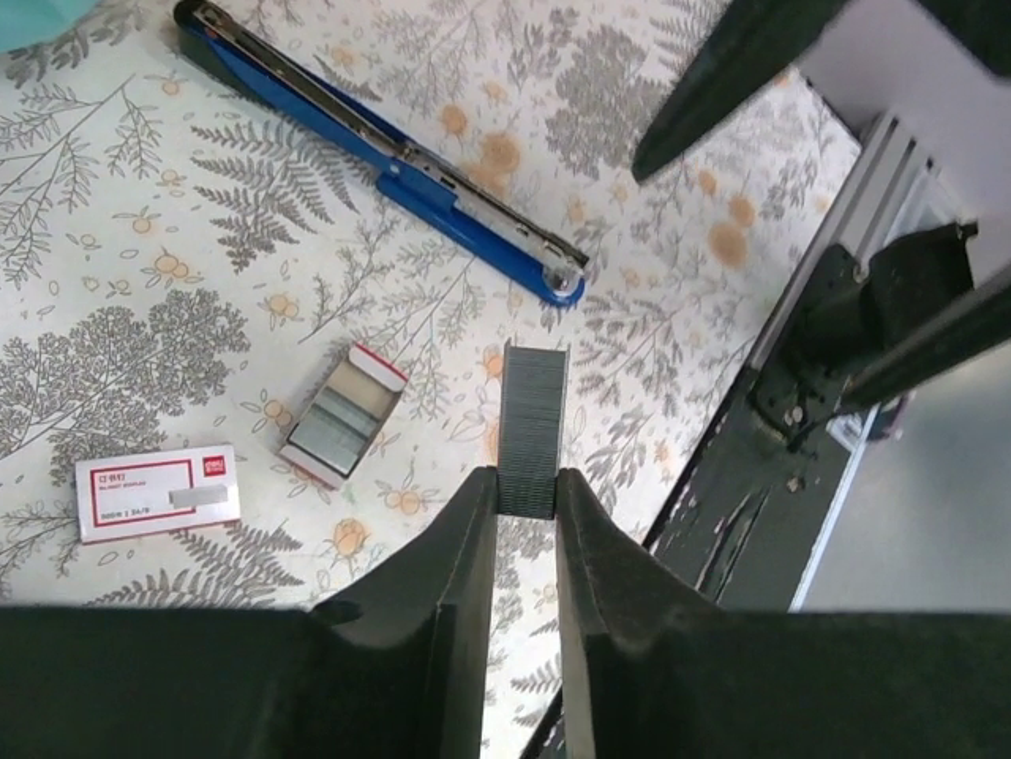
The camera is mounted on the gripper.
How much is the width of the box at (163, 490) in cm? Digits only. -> 3.7
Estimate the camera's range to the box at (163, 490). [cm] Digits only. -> 32.6
